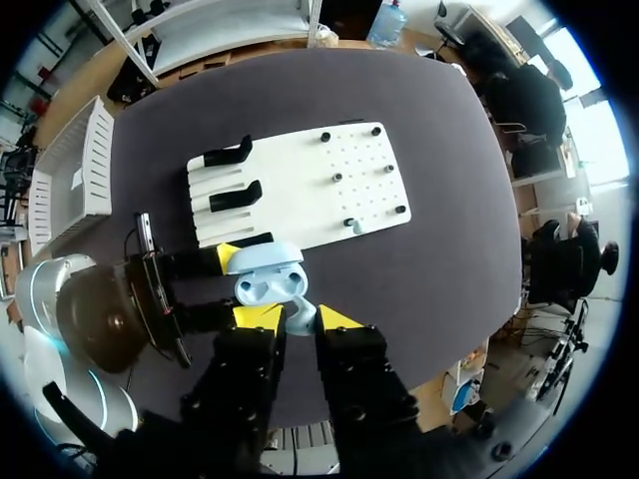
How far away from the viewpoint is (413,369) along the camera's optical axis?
28.5cm

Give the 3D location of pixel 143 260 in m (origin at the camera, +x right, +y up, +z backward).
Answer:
(-0.117, -0.020, -0.117)

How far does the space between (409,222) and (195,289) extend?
0.325m

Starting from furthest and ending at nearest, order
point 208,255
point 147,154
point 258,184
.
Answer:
point 147,154 → point 258,184 → point 208,255

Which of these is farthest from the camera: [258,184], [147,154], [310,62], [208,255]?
[310,62]

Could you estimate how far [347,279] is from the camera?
0.278m

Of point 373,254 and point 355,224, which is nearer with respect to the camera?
point 355,224

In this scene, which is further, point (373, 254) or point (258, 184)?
point (373, 254)

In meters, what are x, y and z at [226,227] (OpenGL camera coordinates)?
(-0.104, 0.007, -0.259)

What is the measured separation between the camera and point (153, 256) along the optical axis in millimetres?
120

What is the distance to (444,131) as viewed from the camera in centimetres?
30.3

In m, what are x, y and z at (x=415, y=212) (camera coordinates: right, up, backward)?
(0.165, 0.031, -0.290)

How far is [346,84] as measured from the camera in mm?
288

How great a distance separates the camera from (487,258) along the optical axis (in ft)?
0.997

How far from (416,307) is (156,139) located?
50.4cm

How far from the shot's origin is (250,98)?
0.273m

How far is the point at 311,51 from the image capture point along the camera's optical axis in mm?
285

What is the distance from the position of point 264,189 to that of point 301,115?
128 millimetres

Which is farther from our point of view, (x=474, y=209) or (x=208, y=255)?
(x=474, y=209)

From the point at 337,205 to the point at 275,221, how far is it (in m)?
0.084

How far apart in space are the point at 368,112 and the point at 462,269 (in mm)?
314

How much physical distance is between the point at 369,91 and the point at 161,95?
38.0cm

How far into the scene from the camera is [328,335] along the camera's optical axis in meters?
0.081
